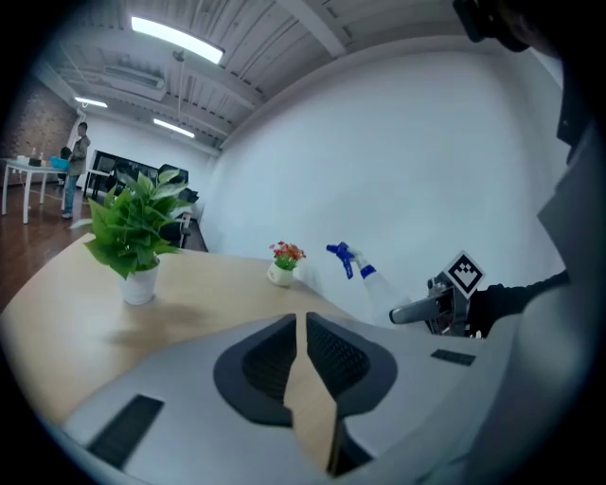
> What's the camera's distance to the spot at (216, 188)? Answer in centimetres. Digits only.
334.6
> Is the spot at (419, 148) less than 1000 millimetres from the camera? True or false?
true
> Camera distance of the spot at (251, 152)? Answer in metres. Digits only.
2.048
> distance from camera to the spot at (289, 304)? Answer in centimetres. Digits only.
54.5
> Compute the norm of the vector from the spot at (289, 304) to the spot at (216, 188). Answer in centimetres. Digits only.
402.7
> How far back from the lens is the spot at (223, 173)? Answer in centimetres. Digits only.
311.8
